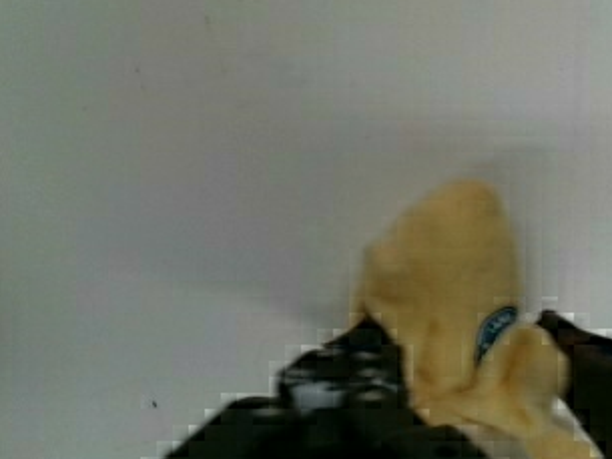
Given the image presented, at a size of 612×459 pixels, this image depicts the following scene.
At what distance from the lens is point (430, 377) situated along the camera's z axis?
0.546 feet

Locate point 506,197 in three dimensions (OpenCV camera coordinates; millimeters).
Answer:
(58, -9, 174)

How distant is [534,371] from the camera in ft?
0.529

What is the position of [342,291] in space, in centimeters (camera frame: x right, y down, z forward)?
(1.1, 1.8, 17.8)

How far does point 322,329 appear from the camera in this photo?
7.04 inches

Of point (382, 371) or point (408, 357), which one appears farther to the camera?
point (408, 357)

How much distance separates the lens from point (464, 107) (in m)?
0.175

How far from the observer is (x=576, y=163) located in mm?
172

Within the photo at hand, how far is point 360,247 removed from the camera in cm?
17.7

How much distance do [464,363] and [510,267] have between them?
0.103ft

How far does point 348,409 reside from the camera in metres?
0.106

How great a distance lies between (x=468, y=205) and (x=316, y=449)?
9.4cm

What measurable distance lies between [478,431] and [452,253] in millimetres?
48

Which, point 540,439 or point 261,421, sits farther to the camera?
point 540,439

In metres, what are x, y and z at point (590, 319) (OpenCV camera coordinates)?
(0.082, 0.026, 0.173)

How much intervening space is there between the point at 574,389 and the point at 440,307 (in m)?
0.040

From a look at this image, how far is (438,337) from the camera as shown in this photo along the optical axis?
0.551 feet

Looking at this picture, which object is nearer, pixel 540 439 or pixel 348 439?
pixel 348 439

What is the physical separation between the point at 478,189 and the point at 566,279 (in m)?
0.037

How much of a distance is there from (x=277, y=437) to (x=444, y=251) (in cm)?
8.9

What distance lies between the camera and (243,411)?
10.4cm
